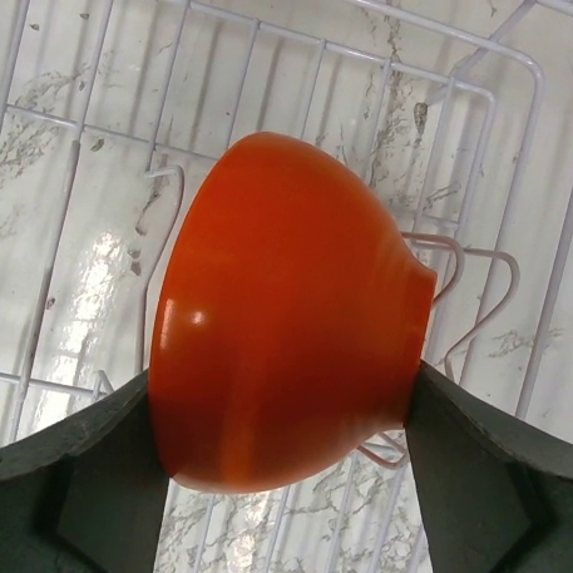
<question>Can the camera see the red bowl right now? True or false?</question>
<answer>True.</answer>
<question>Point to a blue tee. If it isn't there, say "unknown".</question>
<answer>unknown</answer>
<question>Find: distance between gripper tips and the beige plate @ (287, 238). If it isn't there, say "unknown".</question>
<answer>unknown</answer>
